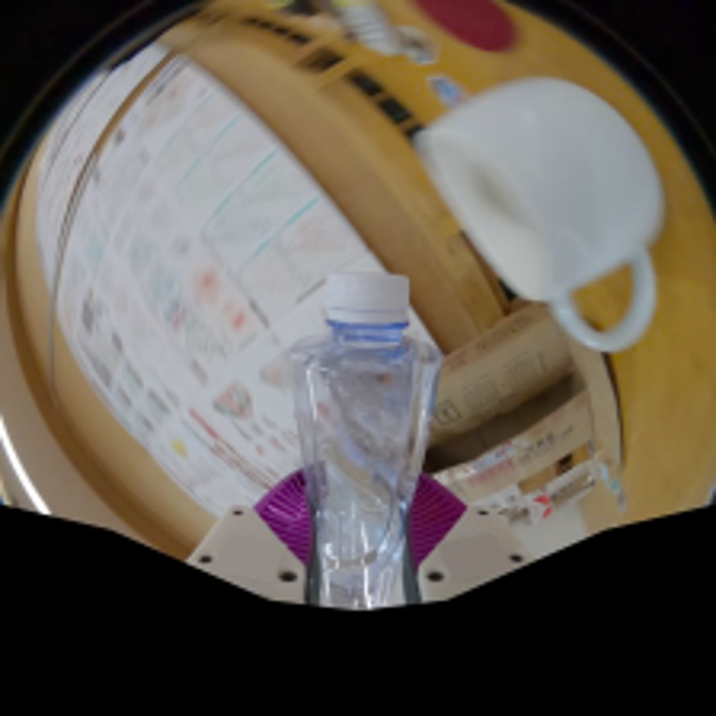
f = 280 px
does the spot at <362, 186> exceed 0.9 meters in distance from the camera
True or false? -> false
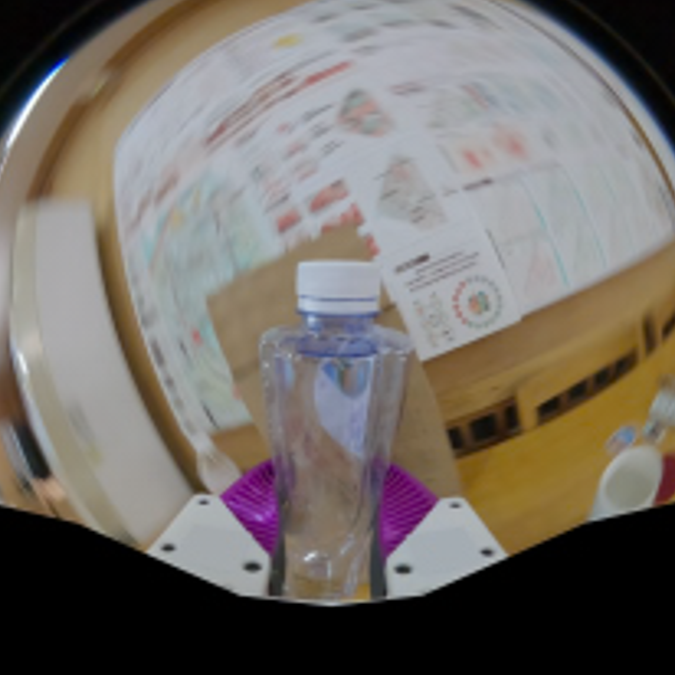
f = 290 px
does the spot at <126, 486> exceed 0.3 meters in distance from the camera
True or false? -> true
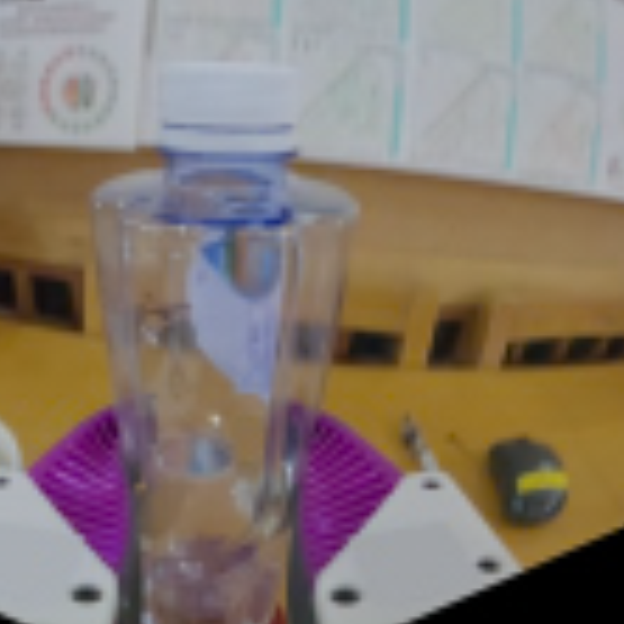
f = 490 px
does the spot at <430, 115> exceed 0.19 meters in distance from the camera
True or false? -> true
